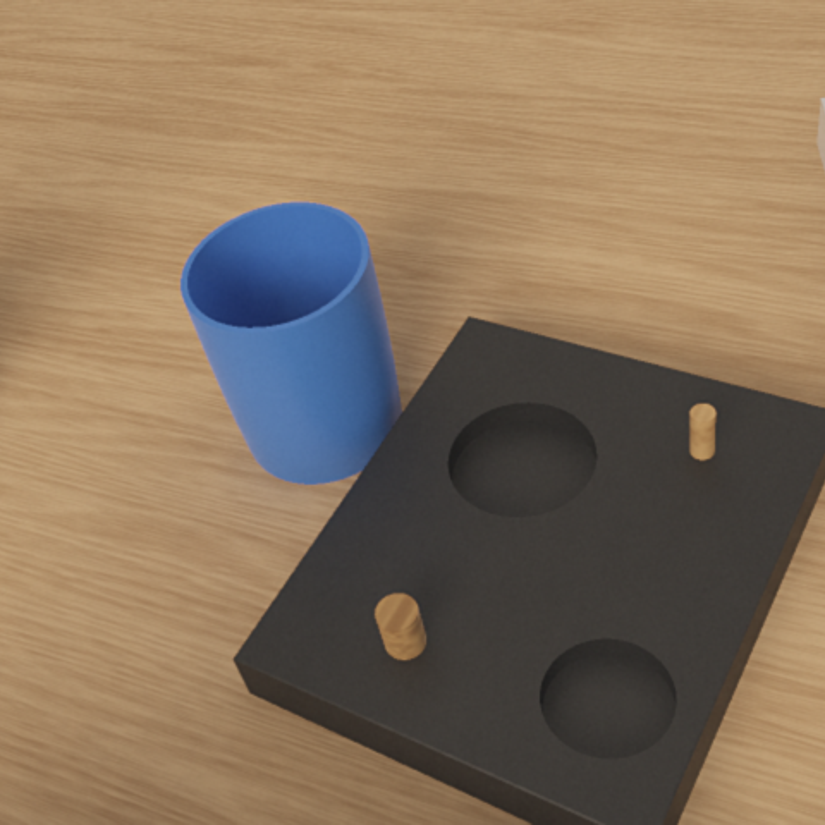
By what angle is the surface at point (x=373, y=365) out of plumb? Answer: 1°
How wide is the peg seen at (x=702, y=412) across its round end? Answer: 7 mm
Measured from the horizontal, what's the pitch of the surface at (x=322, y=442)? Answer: 87°
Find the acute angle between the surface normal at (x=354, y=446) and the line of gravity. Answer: 87°
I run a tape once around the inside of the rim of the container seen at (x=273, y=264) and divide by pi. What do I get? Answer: 52 mm
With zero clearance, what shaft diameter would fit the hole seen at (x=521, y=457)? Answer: 43 mm
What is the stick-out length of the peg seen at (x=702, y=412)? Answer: 16 mm
